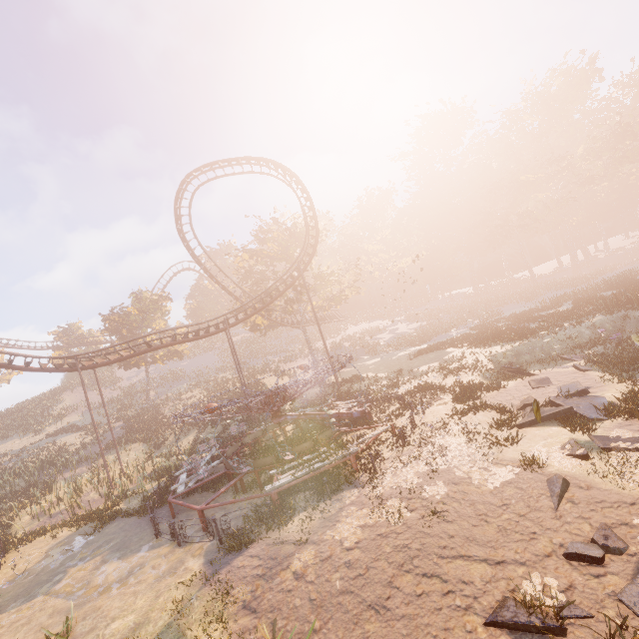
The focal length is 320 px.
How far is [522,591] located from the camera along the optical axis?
18.9 feet

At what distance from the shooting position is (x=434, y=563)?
7.03 m

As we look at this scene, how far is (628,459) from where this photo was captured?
849 cm

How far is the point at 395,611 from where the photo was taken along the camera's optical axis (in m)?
6.40

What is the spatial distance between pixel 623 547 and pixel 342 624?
5.59 meters

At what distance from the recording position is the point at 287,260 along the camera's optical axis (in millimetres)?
37344

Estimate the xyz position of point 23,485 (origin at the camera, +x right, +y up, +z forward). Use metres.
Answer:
(-25.25, -14.18, 27.25)

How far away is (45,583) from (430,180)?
80.0m

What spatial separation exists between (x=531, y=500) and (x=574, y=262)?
2727 inches

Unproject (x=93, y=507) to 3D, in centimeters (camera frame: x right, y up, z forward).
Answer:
(-1396, -1162, 1972)

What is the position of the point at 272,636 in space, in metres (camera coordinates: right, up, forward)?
(-0.97, -6.50, 6.55)

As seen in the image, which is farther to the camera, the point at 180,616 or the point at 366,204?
the point at 366,204

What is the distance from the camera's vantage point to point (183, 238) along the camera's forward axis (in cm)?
3127

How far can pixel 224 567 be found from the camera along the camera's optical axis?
9031 mm

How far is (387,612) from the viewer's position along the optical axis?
6.44 m

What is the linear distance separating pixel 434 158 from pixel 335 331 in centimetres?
4310

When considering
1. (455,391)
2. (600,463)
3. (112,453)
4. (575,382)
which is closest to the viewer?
(600,463)

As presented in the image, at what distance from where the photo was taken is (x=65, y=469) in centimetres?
2875

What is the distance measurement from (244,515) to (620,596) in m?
10.5

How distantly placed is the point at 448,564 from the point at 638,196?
322 ft

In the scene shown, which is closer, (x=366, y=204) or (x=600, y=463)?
(x=600, y=463)

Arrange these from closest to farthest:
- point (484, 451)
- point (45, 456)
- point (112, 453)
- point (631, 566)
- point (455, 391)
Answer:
point (631, 566), point (484, 451), point (455, 391), point (112, 453), point (45, 456)

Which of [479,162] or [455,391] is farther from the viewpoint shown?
[479,162]
